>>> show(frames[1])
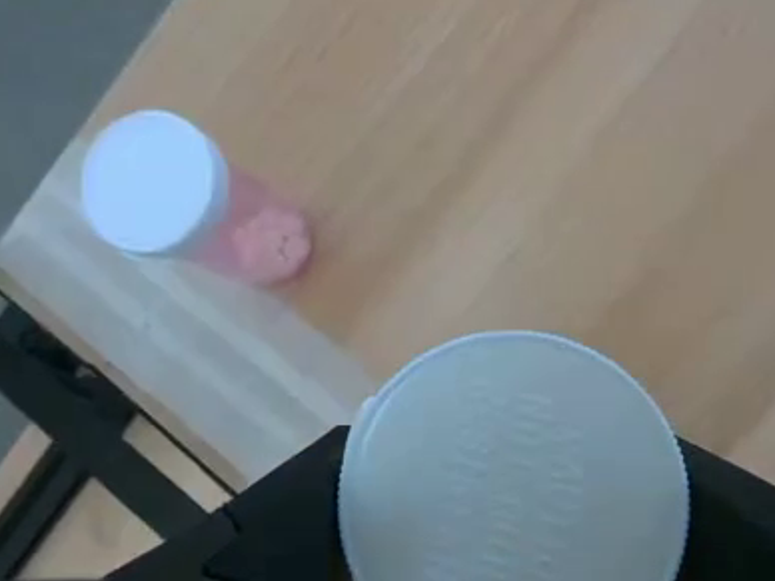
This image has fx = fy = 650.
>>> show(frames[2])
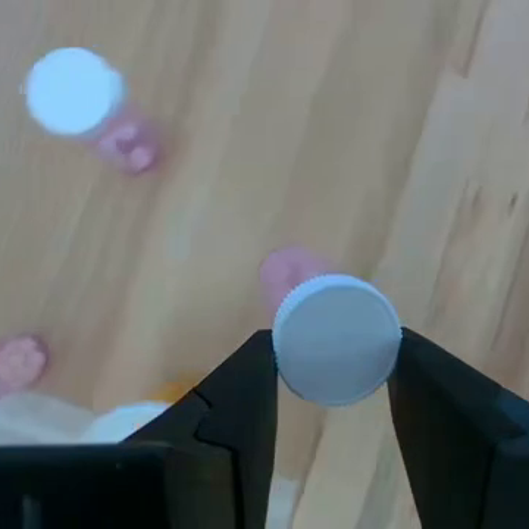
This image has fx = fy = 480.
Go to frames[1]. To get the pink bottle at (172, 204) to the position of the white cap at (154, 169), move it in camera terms 0.004 m to the left, 0.007 m up and 0.001 m forward.
